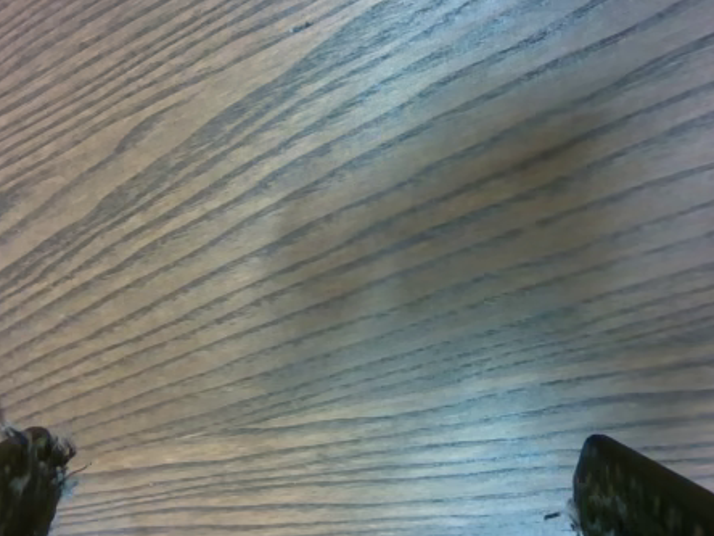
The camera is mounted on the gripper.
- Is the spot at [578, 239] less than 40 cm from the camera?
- yes
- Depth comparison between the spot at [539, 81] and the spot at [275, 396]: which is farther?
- the spot at [275, 396]
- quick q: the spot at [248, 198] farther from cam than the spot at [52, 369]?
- no
